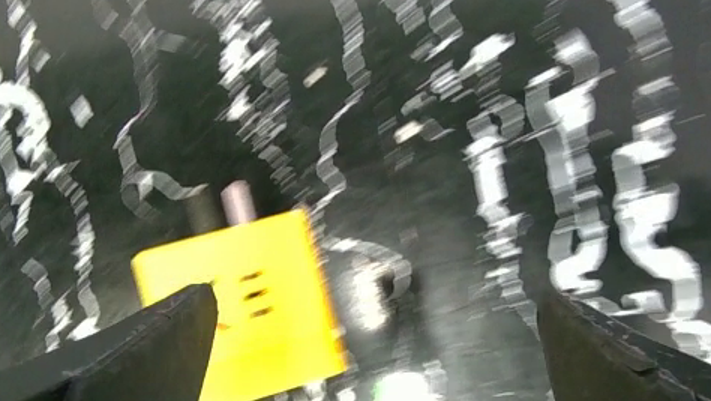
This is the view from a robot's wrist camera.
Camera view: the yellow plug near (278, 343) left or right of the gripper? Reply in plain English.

Aligning the TCP with the yellow plug near (278, 343) requires a shift to the left.

